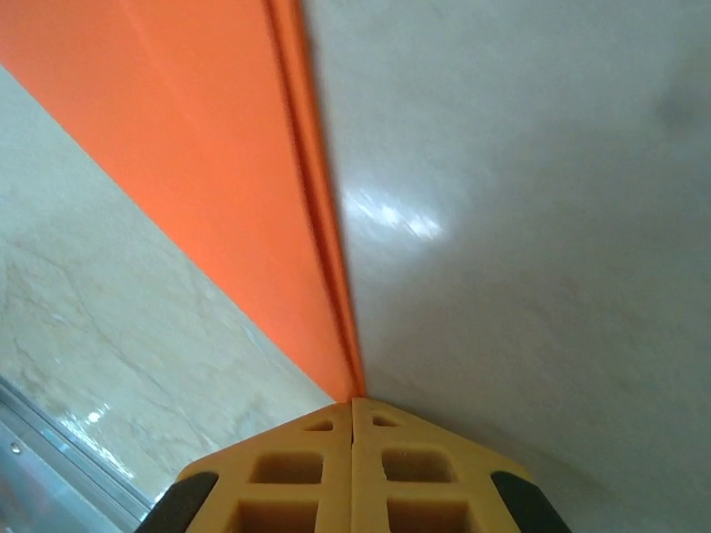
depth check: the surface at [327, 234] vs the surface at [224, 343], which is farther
The surface at [224, 343].
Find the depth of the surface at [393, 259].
71 mm.
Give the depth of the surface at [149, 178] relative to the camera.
97 mm.
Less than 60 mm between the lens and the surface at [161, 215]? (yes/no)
No.
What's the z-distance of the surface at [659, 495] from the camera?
65 mm.
